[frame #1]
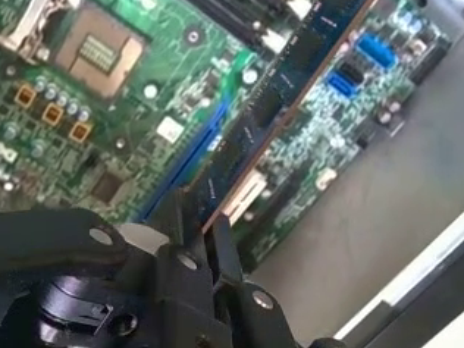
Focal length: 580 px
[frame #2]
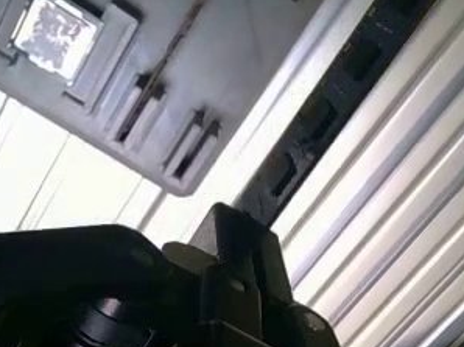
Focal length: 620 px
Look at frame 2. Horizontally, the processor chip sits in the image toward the left.
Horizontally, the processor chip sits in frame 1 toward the left.
